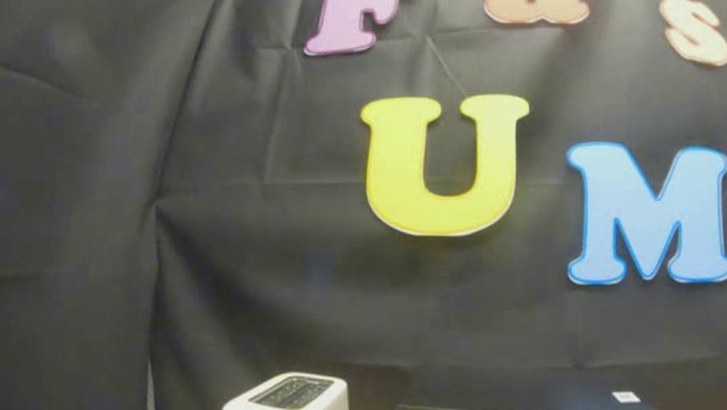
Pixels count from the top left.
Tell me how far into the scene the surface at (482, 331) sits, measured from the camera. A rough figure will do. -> 76 centimeters.
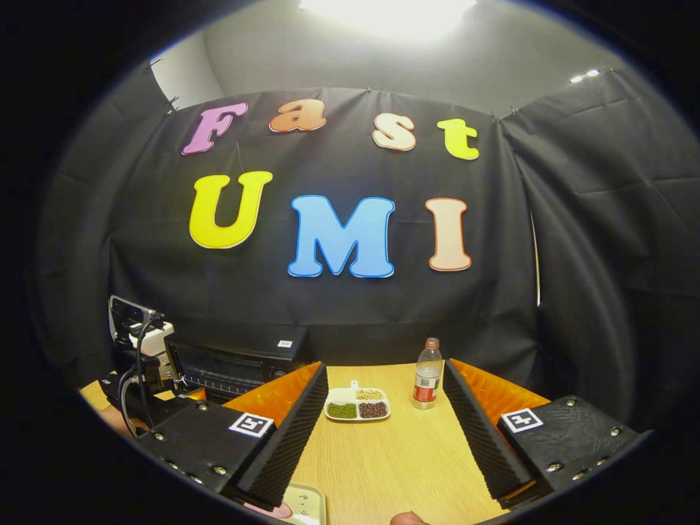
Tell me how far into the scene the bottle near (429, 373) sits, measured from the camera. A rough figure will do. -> 44 centimeters.
